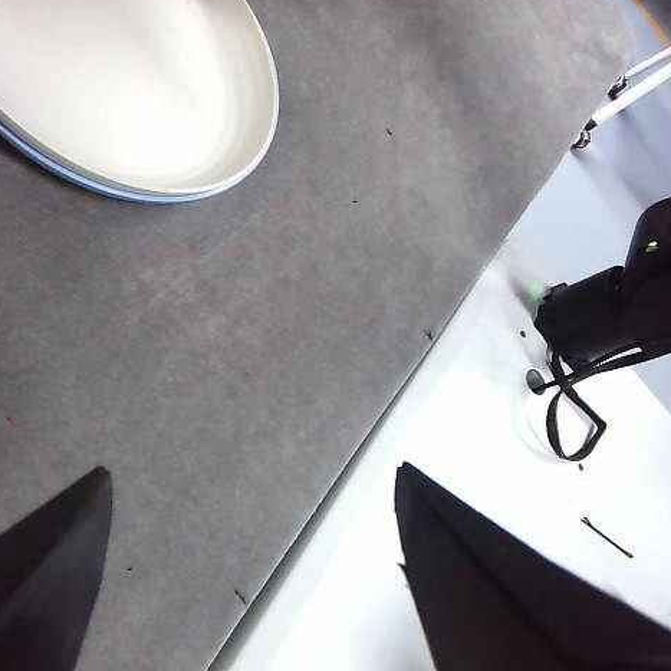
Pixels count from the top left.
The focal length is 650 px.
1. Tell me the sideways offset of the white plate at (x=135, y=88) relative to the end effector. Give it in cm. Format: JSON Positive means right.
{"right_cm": -7.1}
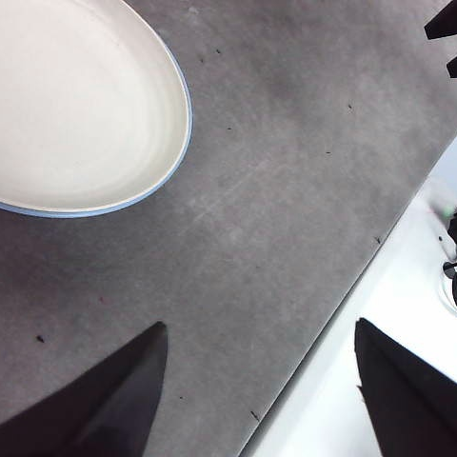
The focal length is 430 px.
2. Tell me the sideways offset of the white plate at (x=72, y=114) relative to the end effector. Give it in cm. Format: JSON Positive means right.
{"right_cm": -13.9}
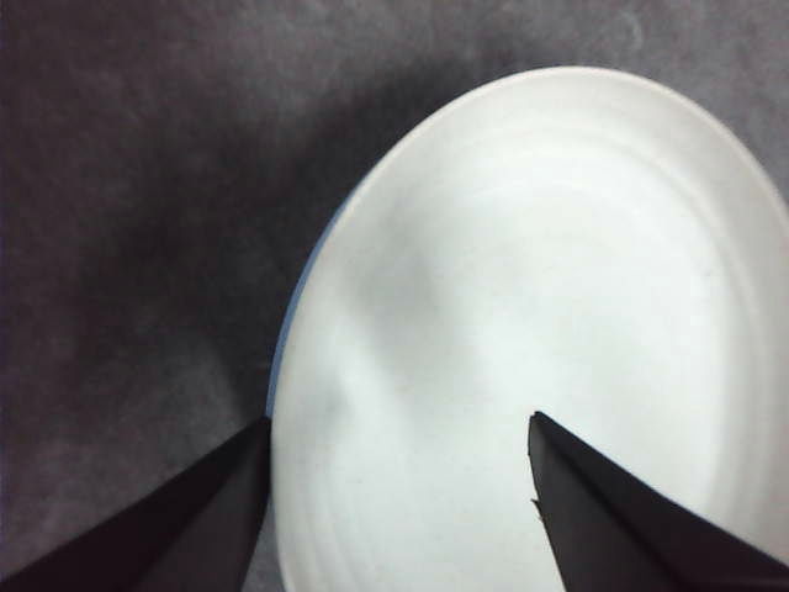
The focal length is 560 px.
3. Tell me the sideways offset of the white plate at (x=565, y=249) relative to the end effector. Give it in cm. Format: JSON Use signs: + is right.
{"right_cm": 5.0}
